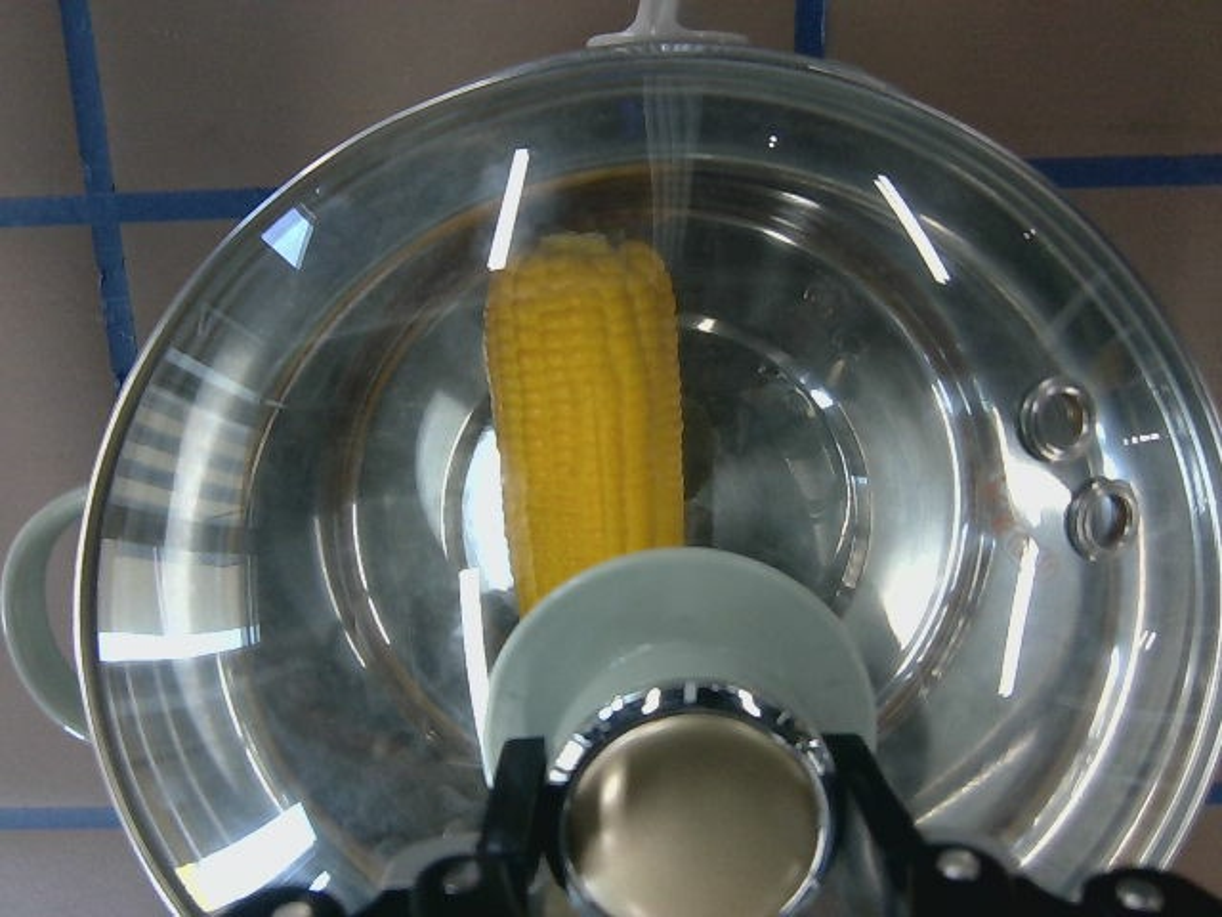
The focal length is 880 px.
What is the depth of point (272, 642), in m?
0.22
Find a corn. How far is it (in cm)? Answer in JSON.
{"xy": [579, 319], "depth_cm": 21.1}
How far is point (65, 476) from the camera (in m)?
0.32
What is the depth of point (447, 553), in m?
0.28
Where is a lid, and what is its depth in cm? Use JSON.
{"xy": [948, 421], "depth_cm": 25.1}
